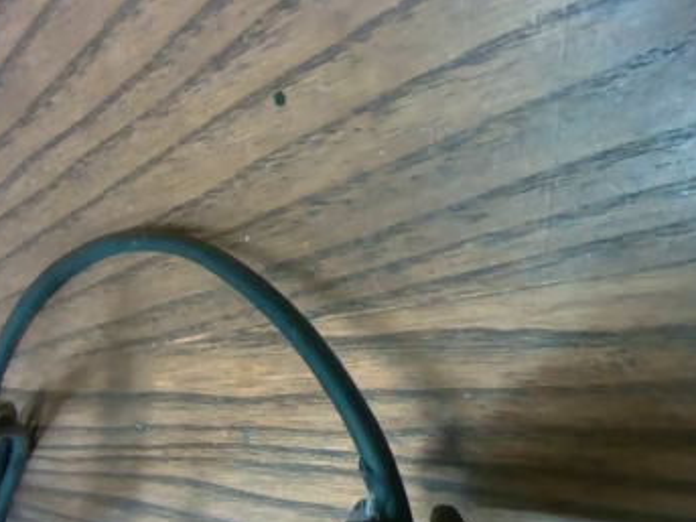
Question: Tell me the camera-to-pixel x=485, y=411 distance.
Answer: 93 millimetres

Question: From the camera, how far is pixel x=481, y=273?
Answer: 87 millimetres

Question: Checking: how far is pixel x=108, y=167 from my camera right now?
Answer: 132 millimetres

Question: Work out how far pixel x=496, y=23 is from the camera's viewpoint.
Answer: 76 millimetres

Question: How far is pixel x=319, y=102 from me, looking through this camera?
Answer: 95 millimetres

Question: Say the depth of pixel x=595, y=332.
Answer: 79 millimetres

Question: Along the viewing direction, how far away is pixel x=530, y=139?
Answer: 77 millimetres

